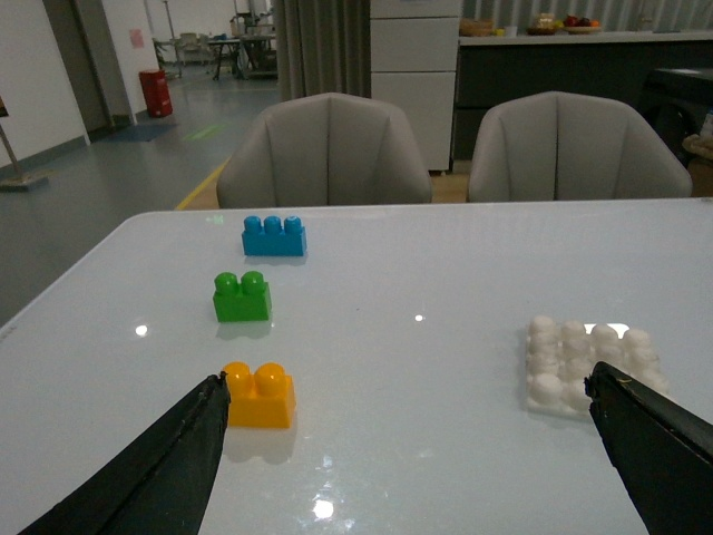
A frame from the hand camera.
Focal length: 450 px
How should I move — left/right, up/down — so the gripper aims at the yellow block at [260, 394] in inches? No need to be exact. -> left by 4; down by 9
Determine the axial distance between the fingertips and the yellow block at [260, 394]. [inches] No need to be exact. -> 8
